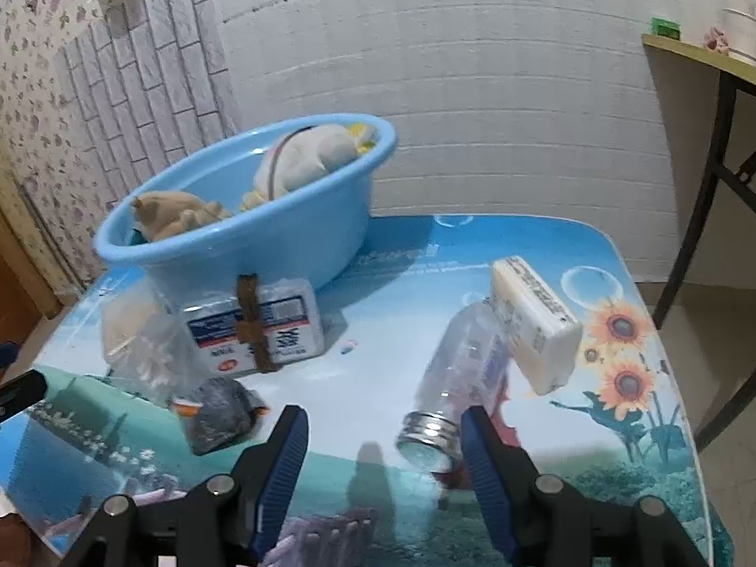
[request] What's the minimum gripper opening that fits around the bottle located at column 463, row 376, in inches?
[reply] 1.5 in
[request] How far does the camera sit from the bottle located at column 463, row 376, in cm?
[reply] 16.3 cm
